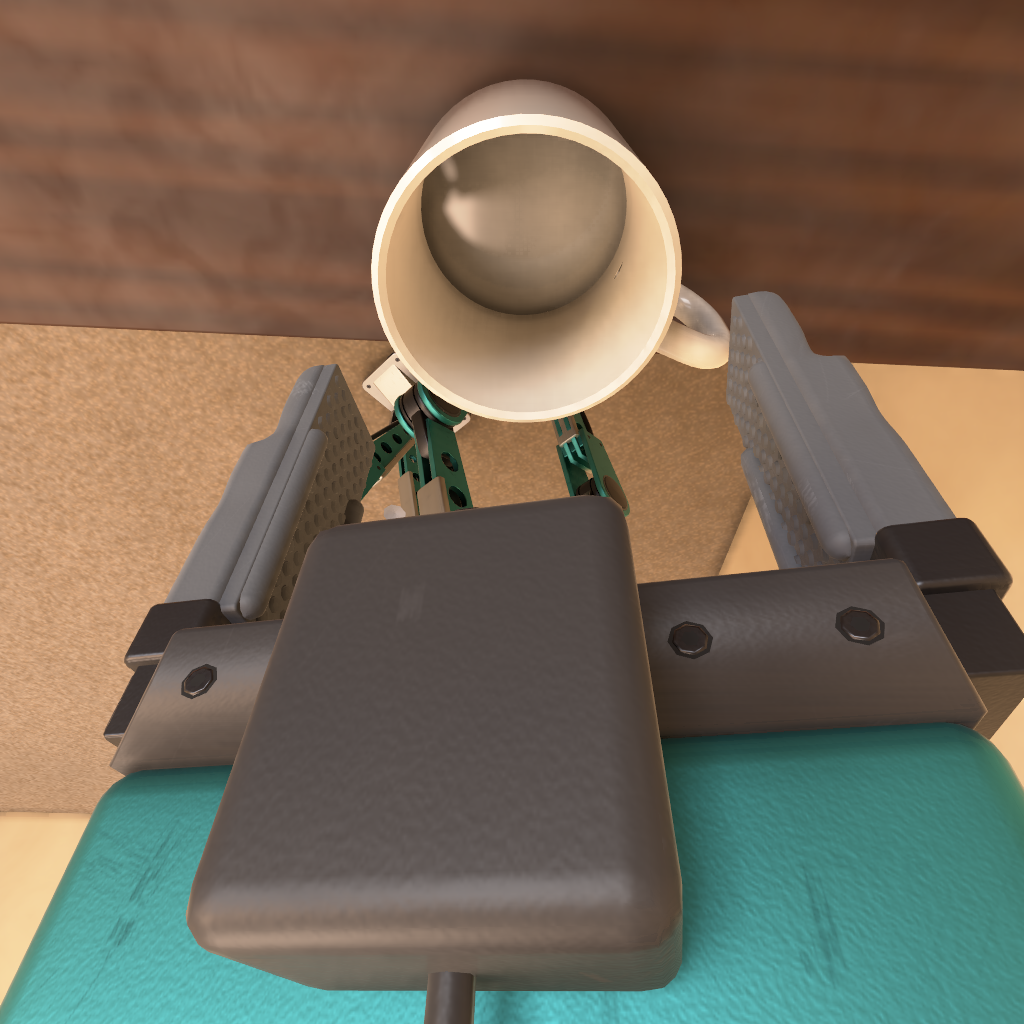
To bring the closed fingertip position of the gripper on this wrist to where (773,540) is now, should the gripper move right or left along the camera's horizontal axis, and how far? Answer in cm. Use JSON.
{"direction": "right", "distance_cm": 4.5}

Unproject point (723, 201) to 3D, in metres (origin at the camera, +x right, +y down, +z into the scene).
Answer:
(0.079, -0.116, 0.228)

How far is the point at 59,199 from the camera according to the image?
22.9 centimetres

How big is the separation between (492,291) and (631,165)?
0.101 meters

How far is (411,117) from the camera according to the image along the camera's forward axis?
21.0cm

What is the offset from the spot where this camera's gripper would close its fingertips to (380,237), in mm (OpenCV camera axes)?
(-41, -40, 9)

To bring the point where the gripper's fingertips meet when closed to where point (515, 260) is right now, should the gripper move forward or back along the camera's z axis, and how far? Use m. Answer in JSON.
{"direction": "forward", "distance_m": 0.083}

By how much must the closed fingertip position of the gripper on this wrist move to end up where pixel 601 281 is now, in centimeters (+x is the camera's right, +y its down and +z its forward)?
(2.9, -5.7, 8.4)

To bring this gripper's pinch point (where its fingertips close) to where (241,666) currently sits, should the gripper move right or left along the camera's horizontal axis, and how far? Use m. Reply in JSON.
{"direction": "left", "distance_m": 0.040}

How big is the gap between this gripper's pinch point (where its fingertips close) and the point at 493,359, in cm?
7.3

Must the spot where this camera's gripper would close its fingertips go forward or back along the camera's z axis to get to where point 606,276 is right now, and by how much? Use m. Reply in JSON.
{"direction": "forward", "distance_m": 0.082}

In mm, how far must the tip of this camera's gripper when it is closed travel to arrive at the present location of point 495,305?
108

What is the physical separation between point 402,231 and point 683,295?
0.344ft

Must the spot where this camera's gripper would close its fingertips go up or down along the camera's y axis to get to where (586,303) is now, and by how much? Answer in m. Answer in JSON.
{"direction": "up", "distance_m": 0.048}

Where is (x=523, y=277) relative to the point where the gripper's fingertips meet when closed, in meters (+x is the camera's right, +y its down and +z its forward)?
(-0.001, -0.060, 0.087)

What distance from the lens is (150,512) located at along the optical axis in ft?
4.873

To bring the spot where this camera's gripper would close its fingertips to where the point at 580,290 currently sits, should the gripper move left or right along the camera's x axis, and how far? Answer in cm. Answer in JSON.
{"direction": "right", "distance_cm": 2.2}

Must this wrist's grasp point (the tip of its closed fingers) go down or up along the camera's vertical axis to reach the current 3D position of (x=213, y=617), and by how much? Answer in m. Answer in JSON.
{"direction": "down", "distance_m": 0.051}

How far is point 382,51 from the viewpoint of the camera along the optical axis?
19.8 cm

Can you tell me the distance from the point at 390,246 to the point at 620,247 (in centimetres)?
10.0
